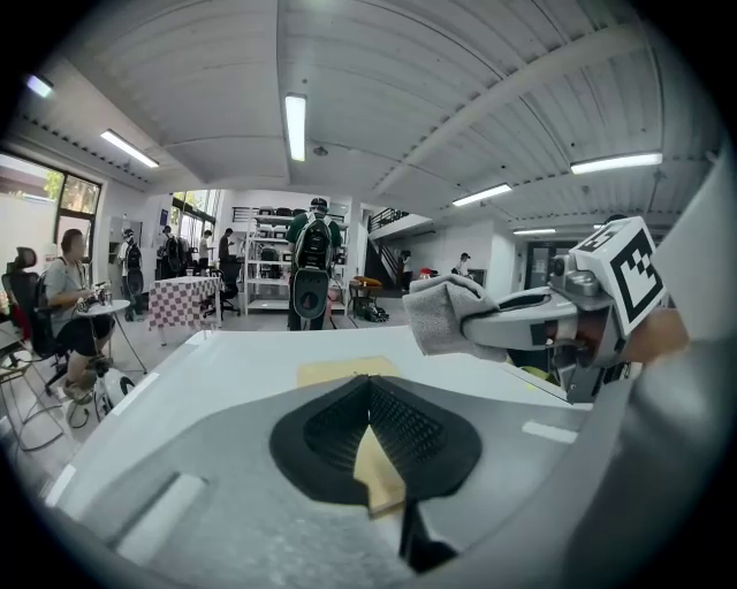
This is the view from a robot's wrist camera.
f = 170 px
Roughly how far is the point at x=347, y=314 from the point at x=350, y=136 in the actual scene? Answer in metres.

Measured point to point, the point at x=347, y=314 and the point at x=350, y=136 are 3.27m apart.

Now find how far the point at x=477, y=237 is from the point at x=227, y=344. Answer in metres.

Straight-line distance, the point at x=227, y=344 to the point at x=477, y=237: 6.01m.

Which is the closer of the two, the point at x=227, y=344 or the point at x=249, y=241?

The nearer to the camera, of the point at x=227, y=344 and the point at x=249, y=241, is the point at x=227, y=344.

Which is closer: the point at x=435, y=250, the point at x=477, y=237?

Between the point at x=435, y=250 and the point at x=477, y=237, the one closer to the camera is the point at x=477, y=237.

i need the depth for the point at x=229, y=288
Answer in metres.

In this image, the depth of the point at x=229, y=288 is roughly 2.81m.

